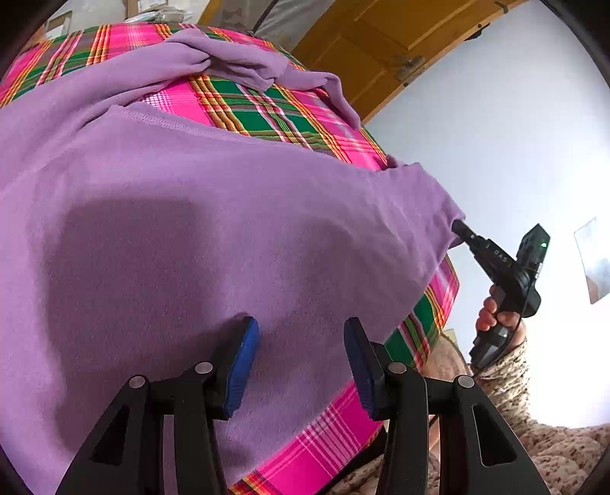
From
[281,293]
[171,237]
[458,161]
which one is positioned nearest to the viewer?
[171,237]

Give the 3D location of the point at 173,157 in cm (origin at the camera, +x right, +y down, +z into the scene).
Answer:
(-8.9, -7.0, 13.0)

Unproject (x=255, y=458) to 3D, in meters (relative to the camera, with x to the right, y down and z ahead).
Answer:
(-0.026, 0.104, 0.088)

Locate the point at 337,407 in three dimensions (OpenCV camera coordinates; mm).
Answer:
(23, 99, 135)

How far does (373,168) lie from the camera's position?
32.3 centimetres

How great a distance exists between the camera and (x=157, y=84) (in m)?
0.143

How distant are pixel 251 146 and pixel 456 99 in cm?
128.7

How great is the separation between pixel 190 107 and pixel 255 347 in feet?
0.708

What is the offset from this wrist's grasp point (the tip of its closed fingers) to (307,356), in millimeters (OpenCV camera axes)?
(2, 22, 2)

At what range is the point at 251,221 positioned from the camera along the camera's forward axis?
0.150 m

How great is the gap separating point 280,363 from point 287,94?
1.146 ft

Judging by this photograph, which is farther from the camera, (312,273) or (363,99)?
(363,99)

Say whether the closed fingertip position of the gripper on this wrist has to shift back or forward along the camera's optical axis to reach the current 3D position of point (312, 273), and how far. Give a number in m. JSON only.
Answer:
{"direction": "forward", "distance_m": 0.030}

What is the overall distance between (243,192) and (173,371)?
0.399 ft

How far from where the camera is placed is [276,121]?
0.767ft

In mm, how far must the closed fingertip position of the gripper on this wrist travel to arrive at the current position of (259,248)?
53

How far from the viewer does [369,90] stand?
3.039 ft

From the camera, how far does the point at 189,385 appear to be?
2.56 inches

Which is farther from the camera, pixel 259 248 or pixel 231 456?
pixel 259 248

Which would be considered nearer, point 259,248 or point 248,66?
point 259,248

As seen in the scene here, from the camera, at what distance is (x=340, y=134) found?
31.6 centimetres

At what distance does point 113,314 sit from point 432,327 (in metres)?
0.295

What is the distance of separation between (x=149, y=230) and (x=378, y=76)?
1.272 m

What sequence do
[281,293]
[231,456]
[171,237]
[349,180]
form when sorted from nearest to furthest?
[231,456] → [171,237] → [281,293] → [349,180]

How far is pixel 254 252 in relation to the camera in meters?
0.142

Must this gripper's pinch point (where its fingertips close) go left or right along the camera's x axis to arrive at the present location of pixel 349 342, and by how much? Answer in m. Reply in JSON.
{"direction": "right", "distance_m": 0.022}

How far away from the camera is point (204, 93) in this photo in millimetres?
188
